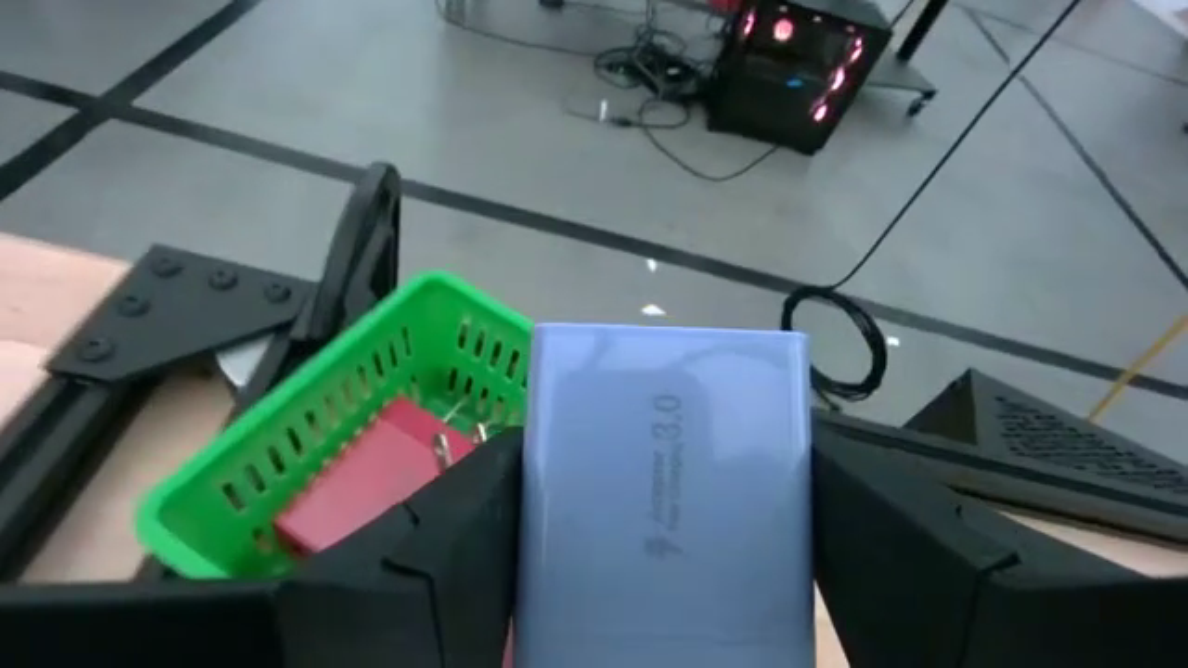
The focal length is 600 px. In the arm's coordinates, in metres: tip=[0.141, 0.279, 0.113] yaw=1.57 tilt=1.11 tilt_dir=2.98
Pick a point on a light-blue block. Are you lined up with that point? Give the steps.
Light-blue block: at (667, 466)
Going straight down, the gripper lands at: (654, 445)
Offset right in the image ~ -0.004 m
Offset up in the image ~ -0.013 m
Image right, in the arm's axes = (cos(yaw), sin(yaw)) = (cos(1.57), sin(1.57)) = (0.001, 1.000)
Image up, in the arm's axes = (-sin(yaw), cos(yaw)) = (-1.000, 0.001)
Move = offset right * image right + offset up * image up = -0.004 * (0.001, 1.000) + (-0.013) * (-1.000, 0.001) = (0.013, -0.004) m
New position = tip + move = (0.141, 0.279) + (0.013, -0.004) = (0.154, 0.275) m
Length of the move = sqrt(0.013**2 + (-0.004)**2) = 0.014 m
Lined up (within 0.02 m)? 0.014 < 0.02, so yes
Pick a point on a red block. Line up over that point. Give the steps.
Red block: at (362, 481)
Going straight down, the gripper lands at: (654, 445)
Offset right in the image ~ -0.057 m
Offset up in the image ~ 0.031 m, ignoring height (the point only appears below the landing spot because of the viewpoint)
Image right, in the arm's axes = (cos(yaw), sin(yaw)) = (cos(1.57), sin(1.57)) = (0.001, 1.000)
Image up, in the arm's axes = (-sin(yaw), cos(yaw)) = (-1.000, 0.001)
Move = offset right * image right + offset up * image up = -0.057 * (0.001, 1.000) + 0.031 * (-1.000, 0.001) = (-0.031, -0.057) m
New position = tip + move = (0.141, 0.279) + (-0.031, -0.057) = (0.110, 0.222) m
Length of the move = sqrt((-0.031)**2 + (-0.057)**2) = 0.065 m
Lined up already (within 0.02 m)? 0.065 >= 0.02, so no
